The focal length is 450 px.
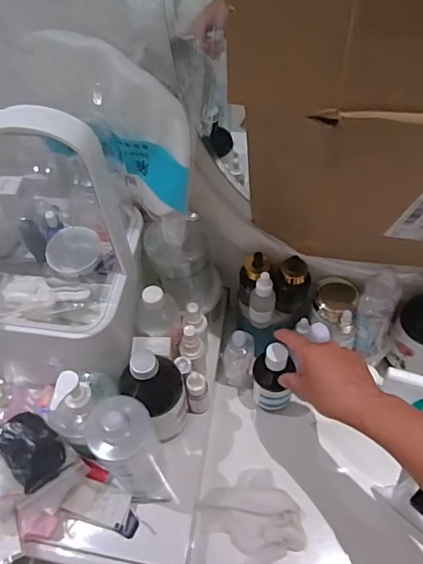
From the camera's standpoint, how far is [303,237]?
0.553 m

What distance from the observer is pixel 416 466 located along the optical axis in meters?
0.400

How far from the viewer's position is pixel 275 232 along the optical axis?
576 millimetres

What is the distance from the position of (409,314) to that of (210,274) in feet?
0.913

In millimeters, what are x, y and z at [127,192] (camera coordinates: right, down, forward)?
(-101, -107, 540)

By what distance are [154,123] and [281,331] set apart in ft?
0.908

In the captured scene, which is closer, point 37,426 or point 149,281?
point 37,426

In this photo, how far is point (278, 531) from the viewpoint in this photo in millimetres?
555

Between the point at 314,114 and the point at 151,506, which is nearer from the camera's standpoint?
the point at 314,114

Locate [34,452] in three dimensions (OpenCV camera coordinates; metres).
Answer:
(-0.198, 0.191, 0.499)

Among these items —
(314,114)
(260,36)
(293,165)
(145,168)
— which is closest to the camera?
(260,36)

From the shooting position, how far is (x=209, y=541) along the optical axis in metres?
0.580

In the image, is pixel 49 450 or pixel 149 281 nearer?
pixel 49 450

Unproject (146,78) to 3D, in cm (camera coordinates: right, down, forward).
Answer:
(-5.8, -17.9, 39.5)

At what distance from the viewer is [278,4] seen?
0.290 metres

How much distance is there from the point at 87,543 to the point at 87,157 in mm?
454

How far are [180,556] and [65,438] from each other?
0.635 feet

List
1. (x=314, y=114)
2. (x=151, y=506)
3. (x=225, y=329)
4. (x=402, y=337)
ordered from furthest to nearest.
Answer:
1. (x=225, y=329)
2. (x=402, y=337)
3. (x=151, y=506)
4. (x=314, y=114)

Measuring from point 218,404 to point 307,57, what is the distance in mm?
503

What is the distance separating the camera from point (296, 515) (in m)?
0.572

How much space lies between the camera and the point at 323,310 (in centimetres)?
62.0

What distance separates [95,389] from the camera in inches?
20.44

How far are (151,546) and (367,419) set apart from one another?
30.6 cm
